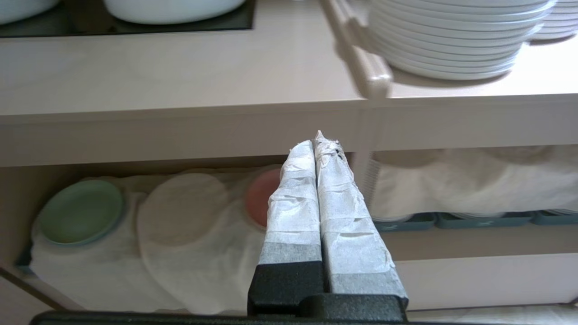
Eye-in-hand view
Prompt: Please tell me the depth of the point at (359, 69) as seen from the camera.
(A) 10.3 inches (B) 16.3 inches
Response: B

Prompt: Calculate the distance from the point at (401, 90) to the point at (359, 69).
(A) 4.5 inches (B) 7.9 inches (C) 1.5 inches (D) 2.6 inches
Response: D

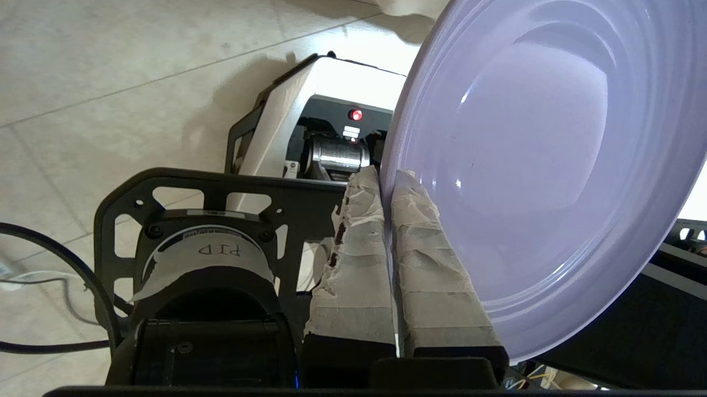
Prompt: Please tell me the depth of the point at (231, 29) as seen from the camera.
(A) 71.5 inches (B) 37.8 inches
Response: B

Prompt: Calculate the distance from the point at (71, 56) to the point at (231, 29).
(A) 15.1 inches (B) 2.2 inches (C) 7.9 inches (D) 4.2 inches
Response: A

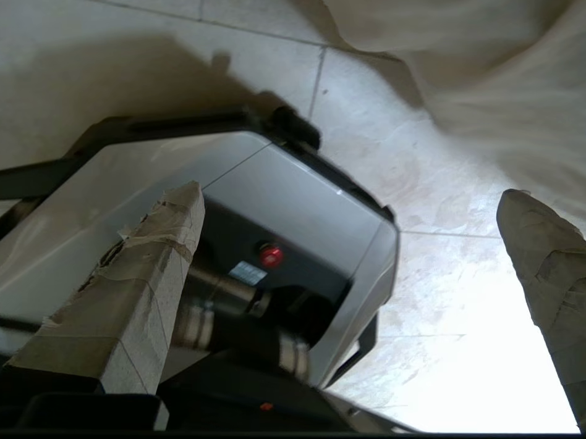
Prompt: Please tell me the depth of the point at (183, 175) as seen from the camera.
(A) 25.4 inches (B) 16.7 inches
Response: B

Prompt: Calculate the distance from the point at (489, 393) to the point at (41, 173).
(A) 186.2 inches (B) 53.6 inches (C) 99.9 inches (D) 347.3 inches
Response: B

